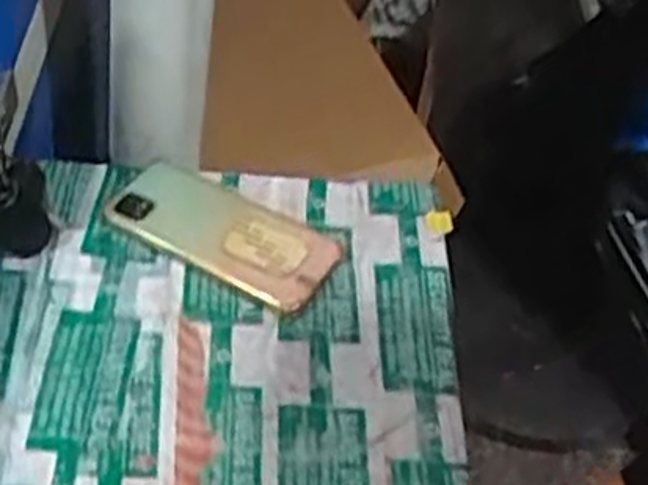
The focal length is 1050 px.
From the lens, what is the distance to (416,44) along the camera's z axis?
4.830 ft

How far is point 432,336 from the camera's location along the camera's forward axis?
71.4 cm

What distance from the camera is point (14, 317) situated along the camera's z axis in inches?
26.87

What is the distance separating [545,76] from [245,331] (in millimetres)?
1056

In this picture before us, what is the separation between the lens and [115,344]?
683mm

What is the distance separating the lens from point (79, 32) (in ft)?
3.412

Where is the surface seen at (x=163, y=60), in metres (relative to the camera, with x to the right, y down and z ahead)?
(-0.125, -0.143, 0.818)

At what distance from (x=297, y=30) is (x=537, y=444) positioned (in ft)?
2.187

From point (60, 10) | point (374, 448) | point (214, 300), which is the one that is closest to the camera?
point (374, 448)

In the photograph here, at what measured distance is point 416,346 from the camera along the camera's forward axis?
709 mm

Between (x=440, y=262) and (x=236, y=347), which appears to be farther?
(x=440, y=262)

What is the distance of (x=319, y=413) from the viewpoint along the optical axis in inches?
26.13

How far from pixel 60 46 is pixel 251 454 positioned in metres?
0.551

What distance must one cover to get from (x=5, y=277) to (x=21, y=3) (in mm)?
555

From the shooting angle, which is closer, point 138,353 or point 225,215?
point 138,353

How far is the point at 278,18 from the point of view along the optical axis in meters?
1.321

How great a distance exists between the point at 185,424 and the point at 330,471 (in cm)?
9.3

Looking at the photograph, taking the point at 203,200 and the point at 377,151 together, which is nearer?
the point at 203,200

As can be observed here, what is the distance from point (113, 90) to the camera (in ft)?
2.563

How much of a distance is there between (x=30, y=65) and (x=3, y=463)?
31.3cm

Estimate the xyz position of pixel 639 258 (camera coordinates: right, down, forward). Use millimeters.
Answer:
(401, 20, 1391)

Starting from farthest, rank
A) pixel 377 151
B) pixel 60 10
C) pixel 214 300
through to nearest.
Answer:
1. pixel 377 151
2. pixel 60 10
3. pixel 214 300

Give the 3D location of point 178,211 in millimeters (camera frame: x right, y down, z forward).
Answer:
(-105, -23, 755)
